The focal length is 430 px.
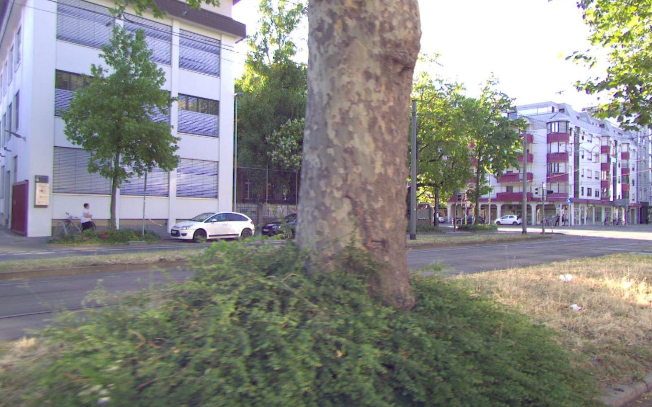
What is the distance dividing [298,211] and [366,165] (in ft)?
2.15

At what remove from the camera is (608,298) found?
6167 millimetres

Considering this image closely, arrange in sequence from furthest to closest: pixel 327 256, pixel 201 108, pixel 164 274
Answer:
1. pixel 201 108
2. pixel 164 274
3. pixel 327 256

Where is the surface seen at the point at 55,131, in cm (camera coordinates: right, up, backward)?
(-1353, 348, -2092)

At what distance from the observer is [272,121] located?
30.3 m

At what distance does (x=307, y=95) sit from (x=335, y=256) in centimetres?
126

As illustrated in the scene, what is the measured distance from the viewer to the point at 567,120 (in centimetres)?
6521

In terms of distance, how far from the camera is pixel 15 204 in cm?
2170

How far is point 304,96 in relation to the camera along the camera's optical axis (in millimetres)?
3412

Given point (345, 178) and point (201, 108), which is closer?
point (345, 178)

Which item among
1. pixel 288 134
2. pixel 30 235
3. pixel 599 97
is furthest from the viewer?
pixel 288 134

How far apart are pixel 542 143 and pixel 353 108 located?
69181mm

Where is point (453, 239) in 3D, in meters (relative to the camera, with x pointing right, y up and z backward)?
(5.84, -1.57, -20.04)

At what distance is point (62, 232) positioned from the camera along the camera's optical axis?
702 inches

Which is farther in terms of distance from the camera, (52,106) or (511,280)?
(52,106)

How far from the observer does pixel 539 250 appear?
17.0 meters

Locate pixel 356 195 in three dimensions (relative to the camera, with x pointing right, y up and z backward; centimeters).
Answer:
(22, 5, -310)

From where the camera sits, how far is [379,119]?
3.13 m

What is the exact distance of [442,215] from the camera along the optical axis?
72282 mm

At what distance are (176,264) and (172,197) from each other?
14.6 metres

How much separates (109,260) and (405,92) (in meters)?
9.56

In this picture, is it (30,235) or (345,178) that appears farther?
(30,235)

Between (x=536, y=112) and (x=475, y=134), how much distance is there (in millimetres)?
32885
